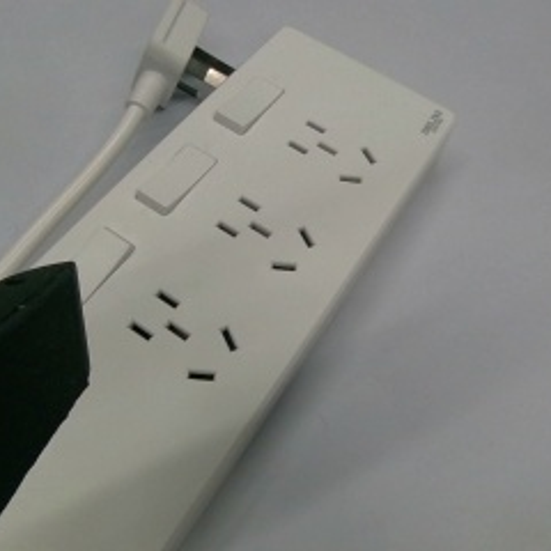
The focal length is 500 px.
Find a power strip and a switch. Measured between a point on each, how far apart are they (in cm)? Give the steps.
Power strip: pixel (221, 246), depth ≈ 16.3 cm
Switch: pixel (242, 111), depth ≈ 18.5 cm
Offset in the image plane ≈ 5.2 cm
Depth offset = 18.5 − 16.3 = 2.2 cm
Total distance = √(offset in the image plane² + depth offset²) = √(5.2² + 2.2²) = 5.6 cm
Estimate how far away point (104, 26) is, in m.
0.23
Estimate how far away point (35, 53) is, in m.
0.23
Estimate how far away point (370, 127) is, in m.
0.19
